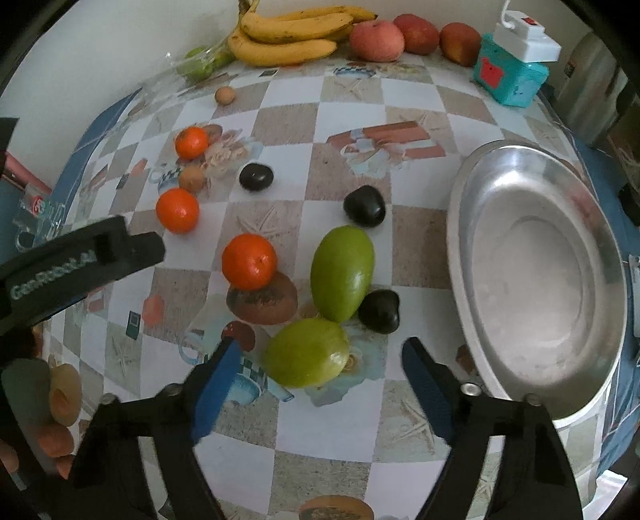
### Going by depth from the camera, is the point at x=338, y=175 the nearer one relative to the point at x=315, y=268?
No.

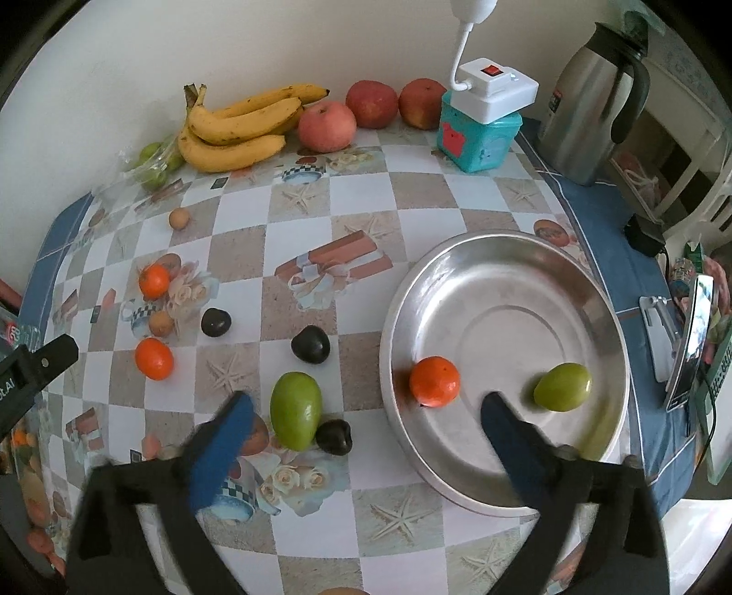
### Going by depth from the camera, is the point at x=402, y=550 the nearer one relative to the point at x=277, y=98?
Yes.

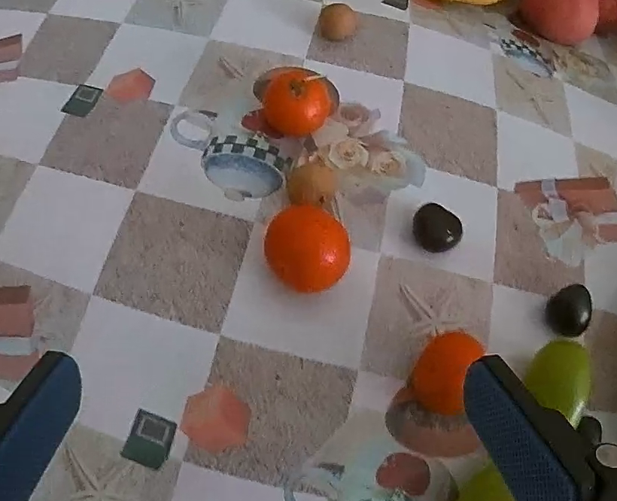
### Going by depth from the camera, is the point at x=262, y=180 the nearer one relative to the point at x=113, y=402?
No.

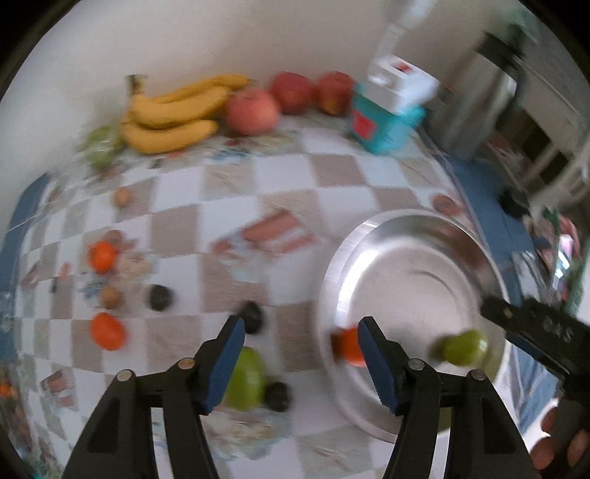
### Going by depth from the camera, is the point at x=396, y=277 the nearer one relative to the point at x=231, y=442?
No.

